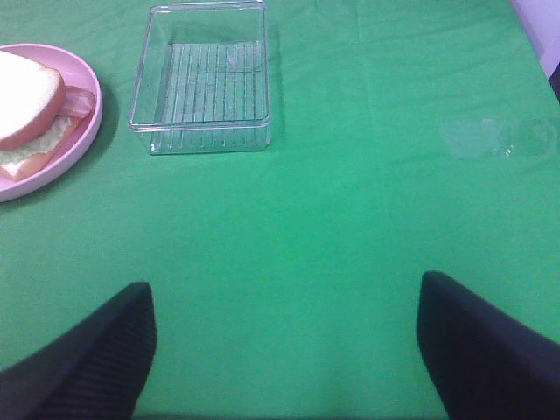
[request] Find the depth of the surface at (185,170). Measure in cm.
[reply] 43.2 cm.
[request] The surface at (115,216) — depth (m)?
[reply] 0.403 m.
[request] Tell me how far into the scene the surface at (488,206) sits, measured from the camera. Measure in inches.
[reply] 15.9 in.
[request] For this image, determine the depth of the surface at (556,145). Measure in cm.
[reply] 44.0 cm.
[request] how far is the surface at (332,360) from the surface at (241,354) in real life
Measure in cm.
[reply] 6.9 cm.
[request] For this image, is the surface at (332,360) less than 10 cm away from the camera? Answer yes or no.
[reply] No.
